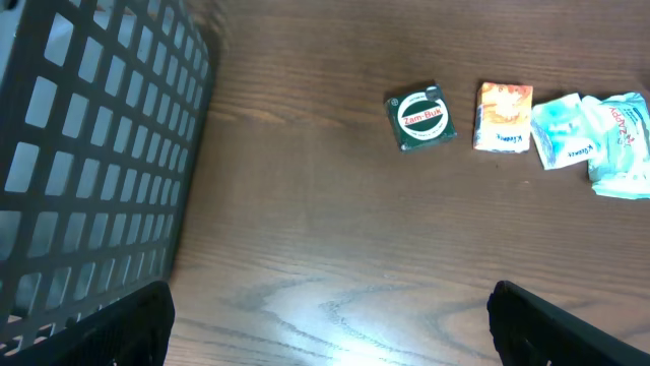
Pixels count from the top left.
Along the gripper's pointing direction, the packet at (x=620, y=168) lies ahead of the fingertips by 24 cm.
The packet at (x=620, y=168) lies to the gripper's right.
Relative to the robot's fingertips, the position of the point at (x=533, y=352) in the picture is lower.
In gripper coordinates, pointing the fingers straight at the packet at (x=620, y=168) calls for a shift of 31 cm to the right and 6 cm down.
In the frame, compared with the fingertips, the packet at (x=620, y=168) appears higher.
